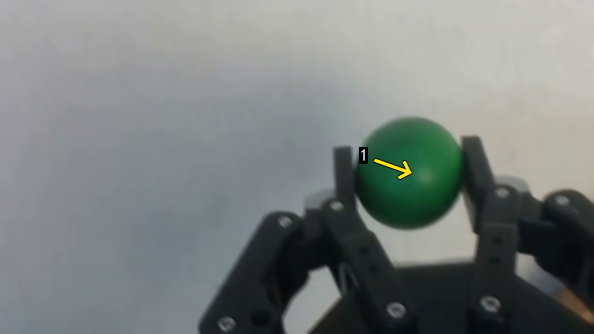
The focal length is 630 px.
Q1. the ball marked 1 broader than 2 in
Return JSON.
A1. {"result": false}

